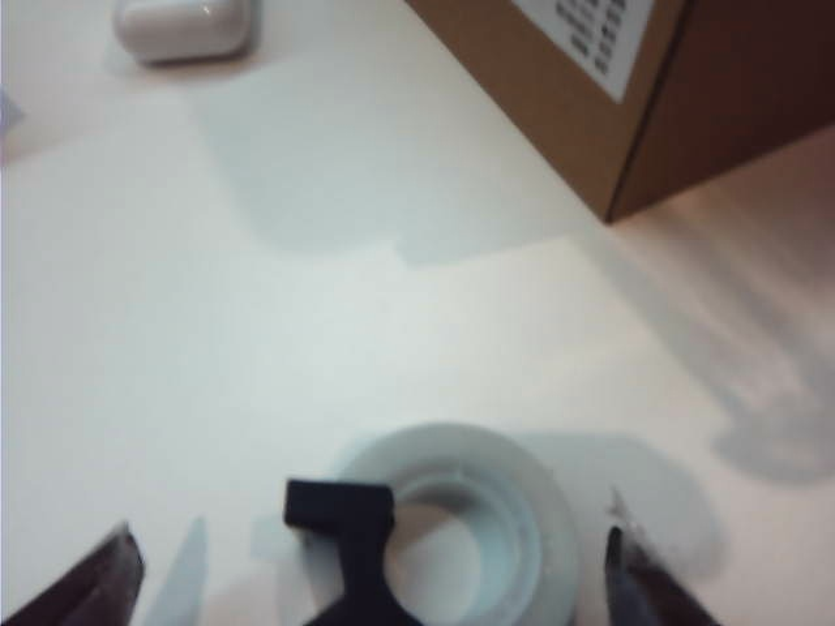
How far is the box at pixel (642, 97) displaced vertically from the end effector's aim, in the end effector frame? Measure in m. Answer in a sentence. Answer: For the arm to point straight at the box at pixel (642, 97), its up/down shift in the gripper's own frame is 0.058 meters up.
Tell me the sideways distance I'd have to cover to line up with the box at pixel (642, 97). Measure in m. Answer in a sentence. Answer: Lining my fingers up with the box at pixel (642, 97) takes a sideways move of 0.055 meters right.
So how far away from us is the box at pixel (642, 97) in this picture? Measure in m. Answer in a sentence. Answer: In this image, the depth of the box at pixel (642, 97) is roughly 0.130 meters.
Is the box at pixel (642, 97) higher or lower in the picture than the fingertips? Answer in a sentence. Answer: The box at pixel (642, 97) is higher in the picture.
